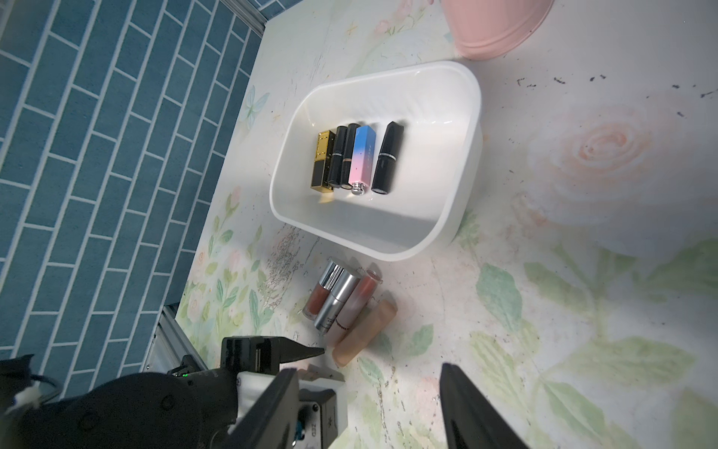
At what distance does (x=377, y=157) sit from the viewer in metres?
0.32

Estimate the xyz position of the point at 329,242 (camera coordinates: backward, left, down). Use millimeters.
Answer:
(-344, 45, 13)

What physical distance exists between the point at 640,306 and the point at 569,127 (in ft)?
0.44

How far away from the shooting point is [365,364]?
0.897 feet

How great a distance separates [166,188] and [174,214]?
61mm

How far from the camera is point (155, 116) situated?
0.56m

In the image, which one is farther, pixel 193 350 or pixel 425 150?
pixel 193 350

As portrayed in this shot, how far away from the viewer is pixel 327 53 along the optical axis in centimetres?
44.6

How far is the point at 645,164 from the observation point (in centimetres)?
17.7

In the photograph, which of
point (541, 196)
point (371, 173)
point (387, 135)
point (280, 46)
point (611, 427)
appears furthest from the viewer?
point (280, 46)

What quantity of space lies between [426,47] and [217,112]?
1.865 feet

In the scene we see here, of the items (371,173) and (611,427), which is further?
(371,173)

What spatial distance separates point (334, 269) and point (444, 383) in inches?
8.60

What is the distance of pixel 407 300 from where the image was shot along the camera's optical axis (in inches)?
10.24

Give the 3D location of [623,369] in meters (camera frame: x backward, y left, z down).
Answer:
(-0.163, -0.169, 0.082)

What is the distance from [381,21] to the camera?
378 mm

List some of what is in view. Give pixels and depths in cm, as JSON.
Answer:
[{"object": "beige tube", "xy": [365, 330], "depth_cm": 26.2}, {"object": "white storage box", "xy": [427, 174], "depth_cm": 27.6}, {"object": "pink gloss tube", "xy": [359, 299], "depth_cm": 27.6}]

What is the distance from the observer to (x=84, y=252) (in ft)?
1.69
